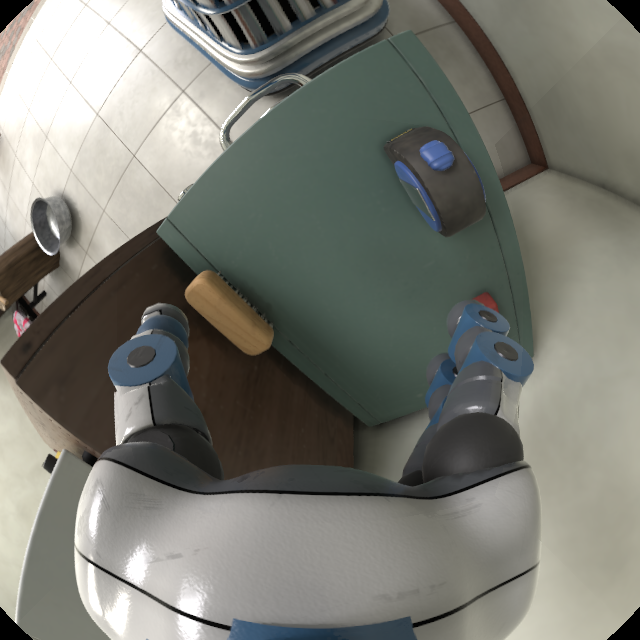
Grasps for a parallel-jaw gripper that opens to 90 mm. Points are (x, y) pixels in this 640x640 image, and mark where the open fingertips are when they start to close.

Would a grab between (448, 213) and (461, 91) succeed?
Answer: No

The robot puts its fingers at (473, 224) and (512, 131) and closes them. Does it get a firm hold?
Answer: No

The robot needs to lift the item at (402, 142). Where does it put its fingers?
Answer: [[396, 201], [474, 158]]

